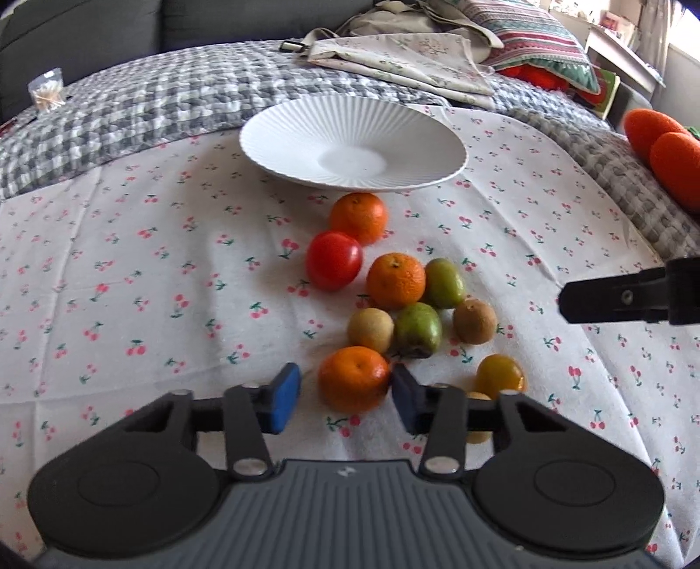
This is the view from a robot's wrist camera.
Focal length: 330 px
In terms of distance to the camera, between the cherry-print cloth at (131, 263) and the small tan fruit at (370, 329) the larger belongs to the cherry-print cloth.
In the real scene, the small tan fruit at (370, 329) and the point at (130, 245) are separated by two hundred nine millimetres, point to point.
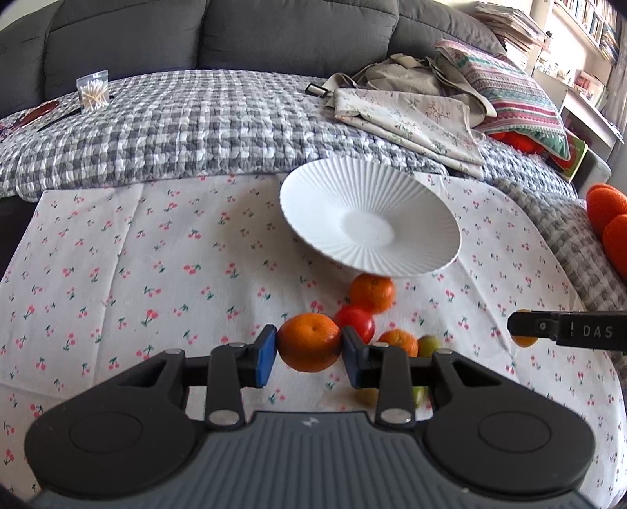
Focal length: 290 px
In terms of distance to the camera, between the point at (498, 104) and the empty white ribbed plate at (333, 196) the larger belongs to the point at (498, 104).
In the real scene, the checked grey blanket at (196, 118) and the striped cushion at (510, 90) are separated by seven hundred twenty-nine millimetres, point to point.
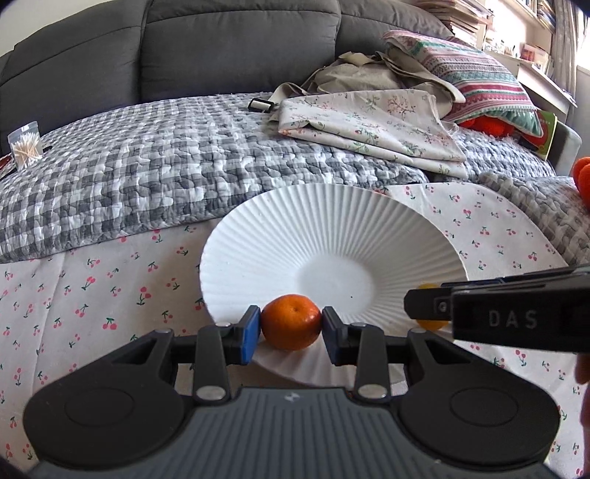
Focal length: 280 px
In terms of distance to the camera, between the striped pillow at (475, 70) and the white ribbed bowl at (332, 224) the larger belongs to the striped pillow.
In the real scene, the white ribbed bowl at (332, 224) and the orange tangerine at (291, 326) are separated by one hundred fifty-four millimetres, point to point.
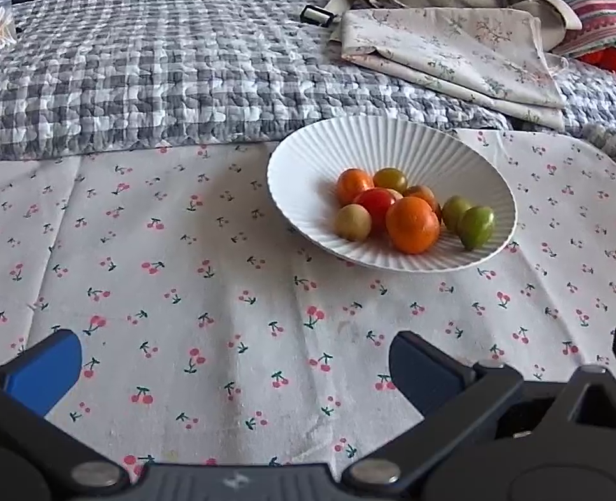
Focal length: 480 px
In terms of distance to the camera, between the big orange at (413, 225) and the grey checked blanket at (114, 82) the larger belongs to the grey checked blanket.
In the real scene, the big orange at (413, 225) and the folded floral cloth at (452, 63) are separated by three hundred thirty-eight millimetres, point to point.
